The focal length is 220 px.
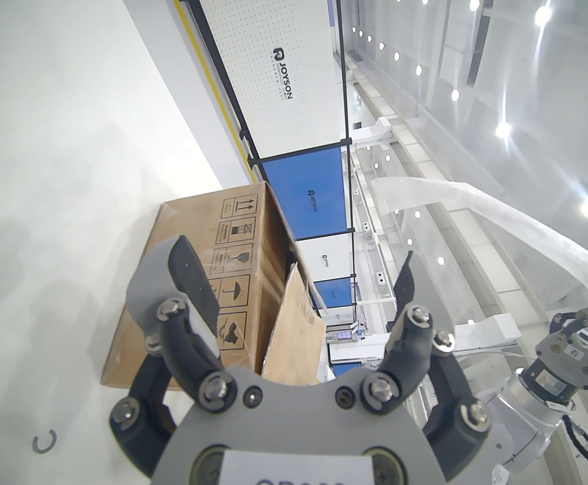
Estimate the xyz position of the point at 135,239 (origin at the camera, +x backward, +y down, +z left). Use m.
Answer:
(-0.267, -0.004, 0.206)

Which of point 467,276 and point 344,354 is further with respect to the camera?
point 344,354

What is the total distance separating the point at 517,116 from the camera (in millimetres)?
3641

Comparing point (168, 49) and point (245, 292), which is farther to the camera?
point (168, 49)

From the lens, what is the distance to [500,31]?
3.352 m

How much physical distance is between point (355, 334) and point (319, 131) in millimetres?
5465

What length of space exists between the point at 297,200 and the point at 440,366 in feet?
9.795

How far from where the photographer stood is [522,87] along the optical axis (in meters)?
3.354

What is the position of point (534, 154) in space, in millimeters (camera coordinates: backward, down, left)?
(-3538, -1569, -4169)

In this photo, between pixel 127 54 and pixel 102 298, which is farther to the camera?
pixel 127 54

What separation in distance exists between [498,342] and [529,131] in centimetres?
386.9

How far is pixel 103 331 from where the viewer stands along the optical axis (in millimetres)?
212

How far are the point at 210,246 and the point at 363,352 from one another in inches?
258.65

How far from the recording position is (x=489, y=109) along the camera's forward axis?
13.690 feet

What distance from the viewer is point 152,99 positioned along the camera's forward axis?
1.049ft

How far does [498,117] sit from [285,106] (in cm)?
463.9

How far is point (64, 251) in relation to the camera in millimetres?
188

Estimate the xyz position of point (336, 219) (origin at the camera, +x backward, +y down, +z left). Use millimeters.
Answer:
(-3291, -343, -542)

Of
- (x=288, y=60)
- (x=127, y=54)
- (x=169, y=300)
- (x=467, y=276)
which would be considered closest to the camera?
(x=169, y=300)

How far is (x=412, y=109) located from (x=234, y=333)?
25.702 ft

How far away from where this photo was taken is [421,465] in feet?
0.145

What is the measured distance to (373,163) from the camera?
283.96 inches

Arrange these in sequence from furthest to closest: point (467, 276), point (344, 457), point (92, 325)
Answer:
point (467, 276)
point (92, 325)
point (344, 457)
